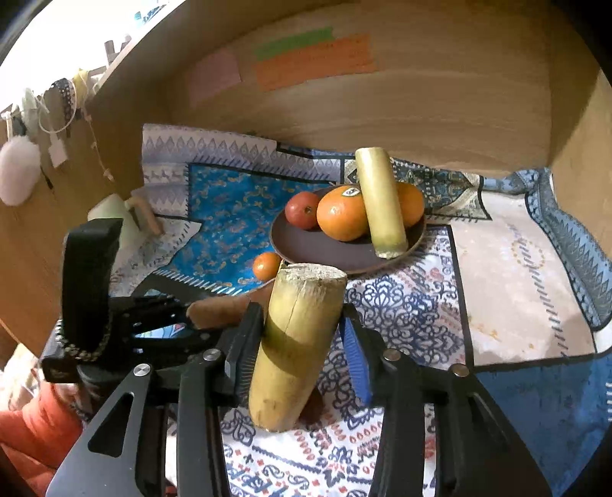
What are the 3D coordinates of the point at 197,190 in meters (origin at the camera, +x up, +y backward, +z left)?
(0.110, -0.379, 0.179)

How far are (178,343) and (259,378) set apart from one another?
0.213ft

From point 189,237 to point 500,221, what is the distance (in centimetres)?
50.9

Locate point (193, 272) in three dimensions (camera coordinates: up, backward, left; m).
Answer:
(-0.026, -0.301, 0.146)

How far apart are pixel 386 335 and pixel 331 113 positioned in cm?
35.0

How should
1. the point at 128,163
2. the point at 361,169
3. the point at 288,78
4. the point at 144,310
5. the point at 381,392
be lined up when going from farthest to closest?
1. the point at 128,163
2. the point at 288,78
3. the point at 361,169
4. the point at 144,310
5. the point at 381,392

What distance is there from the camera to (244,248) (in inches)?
12.83

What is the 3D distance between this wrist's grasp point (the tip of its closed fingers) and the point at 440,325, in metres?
0.12

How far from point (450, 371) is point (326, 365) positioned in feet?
0.39

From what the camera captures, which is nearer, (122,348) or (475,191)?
(122,348)

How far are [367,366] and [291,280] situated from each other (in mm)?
50

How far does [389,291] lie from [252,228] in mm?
222

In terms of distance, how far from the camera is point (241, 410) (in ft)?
0.47

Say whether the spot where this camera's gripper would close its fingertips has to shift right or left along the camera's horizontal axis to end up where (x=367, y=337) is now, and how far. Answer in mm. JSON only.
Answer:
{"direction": "right", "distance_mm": 26}

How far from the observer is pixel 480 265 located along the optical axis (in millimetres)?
200

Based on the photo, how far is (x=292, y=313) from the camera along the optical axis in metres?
0.10

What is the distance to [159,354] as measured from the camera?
0.12m

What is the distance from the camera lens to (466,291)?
0.18 m

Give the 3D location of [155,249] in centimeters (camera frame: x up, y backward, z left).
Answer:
(0.8, -39.8, 28.0)

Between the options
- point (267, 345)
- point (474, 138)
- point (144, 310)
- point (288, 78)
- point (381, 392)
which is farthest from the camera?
point (288, 78)

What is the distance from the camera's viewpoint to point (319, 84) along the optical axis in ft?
1.04

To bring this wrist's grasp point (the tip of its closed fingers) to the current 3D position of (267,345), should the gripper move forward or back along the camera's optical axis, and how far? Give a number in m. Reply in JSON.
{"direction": "back", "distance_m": 0.025}

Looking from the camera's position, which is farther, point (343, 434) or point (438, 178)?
point (438, 178)

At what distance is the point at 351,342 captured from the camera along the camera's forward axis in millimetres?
90

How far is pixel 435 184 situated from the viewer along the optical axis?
1.070 feet

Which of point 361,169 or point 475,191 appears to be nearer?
point 361,169

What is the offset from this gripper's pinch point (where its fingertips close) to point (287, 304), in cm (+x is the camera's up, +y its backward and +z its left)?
(1.4, 2.8, 0.6)
